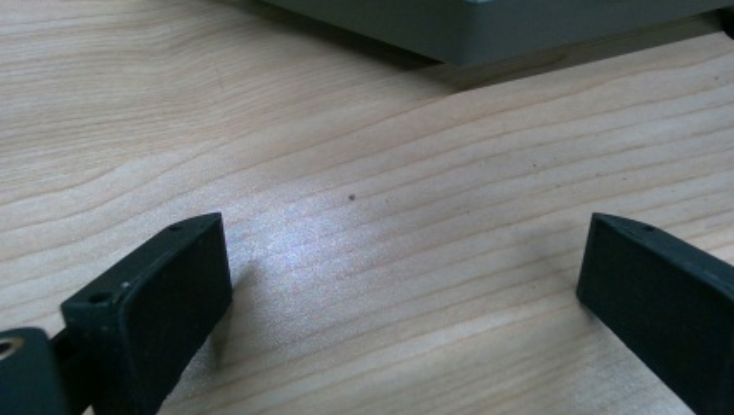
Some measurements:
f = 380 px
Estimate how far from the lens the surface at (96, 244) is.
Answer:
12.5 centimetres.
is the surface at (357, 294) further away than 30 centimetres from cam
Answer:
Nope.
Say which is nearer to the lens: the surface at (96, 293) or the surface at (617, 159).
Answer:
The surface at (96, 293).
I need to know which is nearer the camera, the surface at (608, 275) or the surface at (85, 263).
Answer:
The surface at (608, 275).
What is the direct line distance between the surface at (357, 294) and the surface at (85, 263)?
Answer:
9.0 centimetres.
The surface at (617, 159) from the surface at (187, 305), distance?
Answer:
16.6 centimetres.
